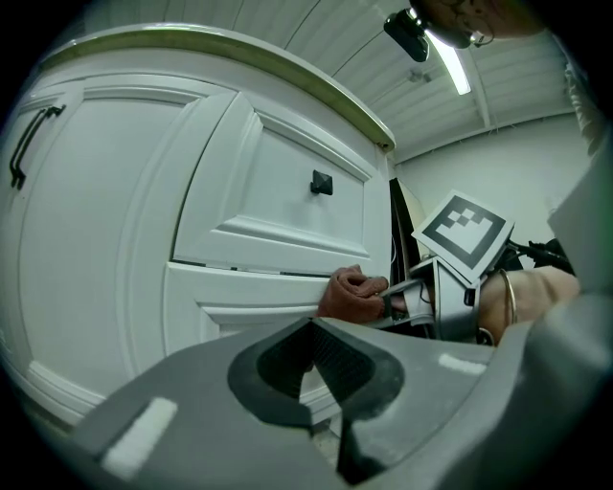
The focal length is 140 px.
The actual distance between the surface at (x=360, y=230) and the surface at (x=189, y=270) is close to 23.7 cm.
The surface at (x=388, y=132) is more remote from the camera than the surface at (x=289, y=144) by 10.3 cm.
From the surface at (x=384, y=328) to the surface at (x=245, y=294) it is 13.2 cm.
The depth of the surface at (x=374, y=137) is 28.0 cm.
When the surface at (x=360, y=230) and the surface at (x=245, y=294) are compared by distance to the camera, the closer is the surface at (x=245, y=294).
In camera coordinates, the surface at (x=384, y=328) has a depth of 11.2 cm.
